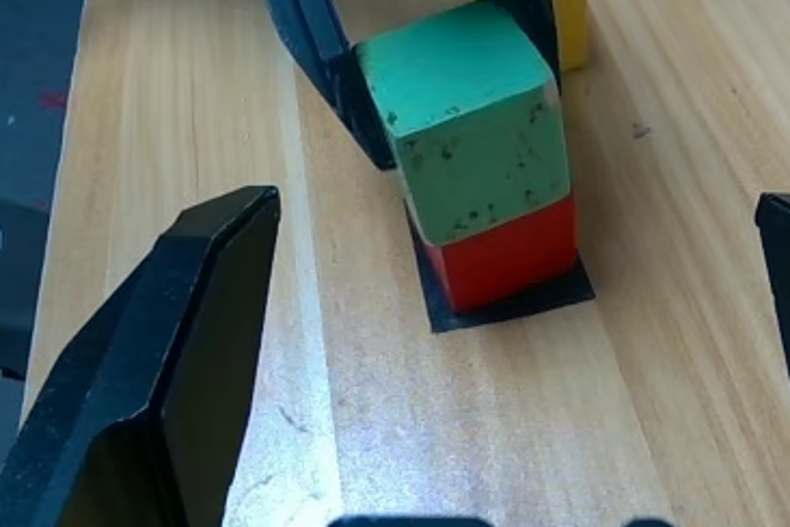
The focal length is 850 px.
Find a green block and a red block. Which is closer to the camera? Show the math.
Green block: at (460, 124), depth: about 20.2 cm
Red block: at (504, 255), depth: about 24.2 cm
Comparison: 20.2 < 24.2
Answer: green block
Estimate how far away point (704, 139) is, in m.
0.285
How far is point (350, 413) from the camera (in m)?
0.238
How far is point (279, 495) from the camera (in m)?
0.225
